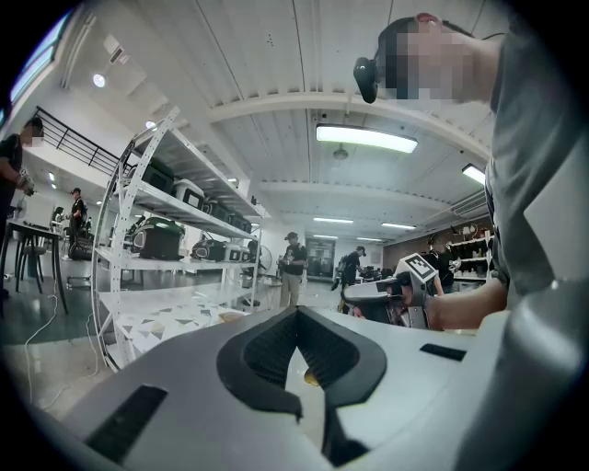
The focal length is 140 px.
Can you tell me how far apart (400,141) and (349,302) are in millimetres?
1954

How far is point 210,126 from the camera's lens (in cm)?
141.3

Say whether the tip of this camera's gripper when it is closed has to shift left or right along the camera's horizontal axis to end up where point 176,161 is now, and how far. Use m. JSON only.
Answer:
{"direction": "left", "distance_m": 1.094}

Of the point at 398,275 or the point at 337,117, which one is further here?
the point at 337,117

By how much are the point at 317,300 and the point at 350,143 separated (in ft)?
13.176

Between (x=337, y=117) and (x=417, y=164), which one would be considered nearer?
(x=337, y=117)

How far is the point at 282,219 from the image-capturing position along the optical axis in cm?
506.8

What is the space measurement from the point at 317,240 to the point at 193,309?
4.655 meters

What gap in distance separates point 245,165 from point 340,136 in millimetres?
1918

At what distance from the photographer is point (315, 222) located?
507.9cm

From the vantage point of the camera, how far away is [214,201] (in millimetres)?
1272

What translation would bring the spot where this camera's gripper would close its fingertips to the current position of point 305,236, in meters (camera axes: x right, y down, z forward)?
(0.337, -0.011, 5.037)

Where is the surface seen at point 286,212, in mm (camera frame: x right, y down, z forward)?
(-332, -834, 5013)

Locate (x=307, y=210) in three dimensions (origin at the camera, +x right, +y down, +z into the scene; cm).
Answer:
(40.8, -86.8, 464.5)

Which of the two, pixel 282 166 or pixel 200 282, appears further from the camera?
pixel 200 282

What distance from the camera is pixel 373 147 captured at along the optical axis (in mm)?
1786

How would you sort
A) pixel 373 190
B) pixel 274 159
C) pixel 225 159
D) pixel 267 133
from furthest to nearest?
1. pixel 373 190
2. pixel 274 159
3. pixel 225 159
4. pixel 267 133

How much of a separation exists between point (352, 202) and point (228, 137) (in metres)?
3.295

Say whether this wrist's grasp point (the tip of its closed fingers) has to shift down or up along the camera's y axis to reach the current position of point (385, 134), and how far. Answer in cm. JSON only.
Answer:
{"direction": "up", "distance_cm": 120.3}

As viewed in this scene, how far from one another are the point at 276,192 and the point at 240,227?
2.065 meters

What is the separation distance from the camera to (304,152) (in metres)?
2.153

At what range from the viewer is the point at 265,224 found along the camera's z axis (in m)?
5.295

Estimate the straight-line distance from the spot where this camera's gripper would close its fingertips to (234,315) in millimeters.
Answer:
774

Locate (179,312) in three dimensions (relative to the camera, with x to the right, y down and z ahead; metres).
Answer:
(-0.696, 0.458, 0.622)

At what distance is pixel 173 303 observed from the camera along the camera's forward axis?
0.731m

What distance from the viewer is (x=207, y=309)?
77.6 centimetres

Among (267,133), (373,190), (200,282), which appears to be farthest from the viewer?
(200,282)
